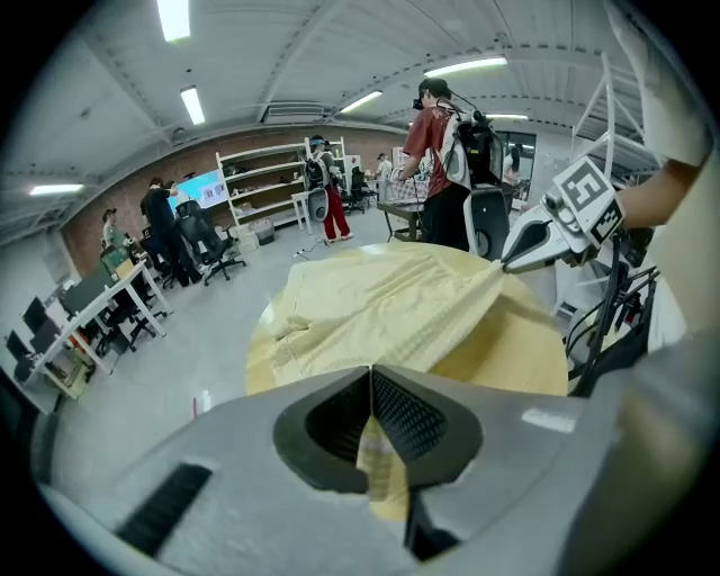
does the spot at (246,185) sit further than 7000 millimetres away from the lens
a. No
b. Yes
a
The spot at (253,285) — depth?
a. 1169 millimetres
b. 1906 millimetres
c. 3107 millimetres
b
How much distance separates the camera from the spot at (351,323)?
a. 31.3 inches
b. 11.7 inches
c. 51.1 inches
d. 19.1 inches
b
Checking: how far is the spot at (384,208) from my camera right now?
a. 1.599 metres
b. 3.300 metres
a
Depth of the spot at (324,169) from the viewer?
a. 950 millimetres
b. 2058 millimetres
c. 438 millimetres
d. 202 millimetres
b
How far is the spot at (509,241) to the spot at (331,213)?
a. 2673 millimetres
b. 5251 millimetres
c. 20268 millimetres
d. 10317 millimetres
a
